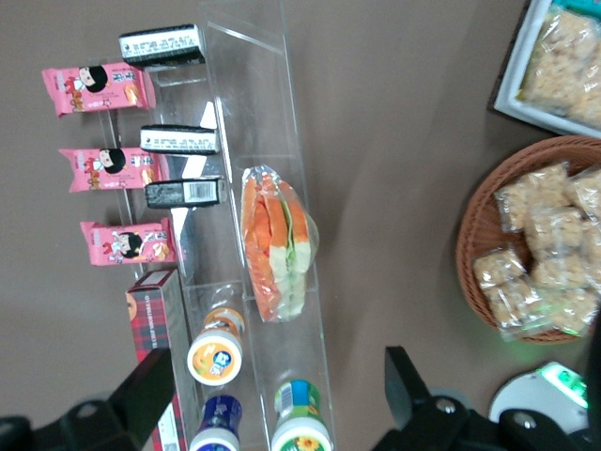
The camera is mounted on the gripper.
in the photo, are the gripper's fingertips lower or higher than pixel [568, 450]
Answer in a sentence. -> In the photo, the gripper's fingertips appear higher than pixel [568, 450].
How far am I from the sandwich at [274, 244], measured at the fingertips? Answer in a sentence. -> The gap from the gripper tips to the sandwich at [274, 244] is around 0.12 metres.
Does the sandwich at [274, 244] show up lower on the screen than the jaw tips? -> No.
